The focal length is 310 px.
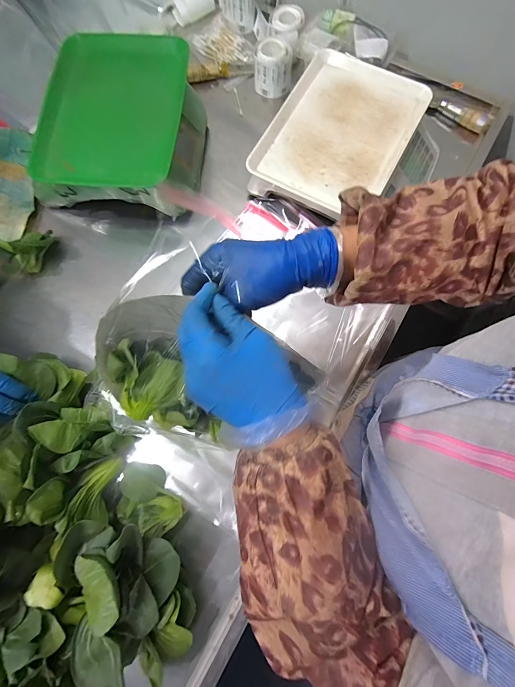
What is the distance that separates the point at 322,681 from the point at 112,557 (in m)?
0.248

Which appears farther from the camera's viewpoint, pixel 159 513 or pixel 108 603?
pixel 159 513

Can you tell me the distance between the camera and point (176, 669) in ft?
1.393

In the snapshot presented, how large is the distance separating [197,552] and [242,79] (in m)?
0.862

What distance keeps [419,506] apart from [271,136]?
538 millimetres

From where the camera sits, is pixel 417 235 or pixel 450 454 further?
pixel 417 235

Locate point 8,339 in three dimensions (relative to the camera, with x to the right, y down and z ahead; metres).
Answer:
(-0.421, -0.006, 0.531)

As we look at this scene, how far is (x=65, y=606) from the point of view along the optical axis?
41.0 cm

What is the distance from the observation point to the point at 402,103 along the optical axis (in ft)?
1.732

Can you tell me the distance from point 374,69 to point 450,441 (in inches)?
24.25

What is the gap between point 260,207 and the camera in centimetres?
56.1

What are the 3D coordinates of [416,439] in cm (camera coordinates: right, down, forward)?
(12.5, 7.6, 24.8)

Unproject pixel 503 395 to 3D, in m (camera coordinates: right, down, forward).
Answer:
(0.158, 0.034, 0.202)

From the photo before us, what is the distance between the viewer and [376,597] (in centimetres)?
23.5

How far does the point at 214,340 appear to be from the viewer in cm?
21.2

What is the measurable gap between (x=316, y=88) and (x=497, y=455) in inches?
23.87

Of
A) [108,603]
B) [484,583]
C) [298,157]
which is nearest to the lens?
[484,583]

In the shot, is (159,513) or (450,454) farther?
(159,513)

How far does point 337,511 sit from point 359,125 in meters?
0.569

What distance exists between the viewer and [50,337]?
21.03 inches

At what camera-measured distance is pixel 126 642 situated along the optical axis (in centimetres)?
36.5

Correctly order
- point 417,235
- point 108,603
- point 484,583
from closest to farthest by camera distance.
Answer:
1. point 484,583
2. point 417,235
3. point 108,603

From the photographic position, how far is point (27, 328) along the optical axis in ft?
1.761
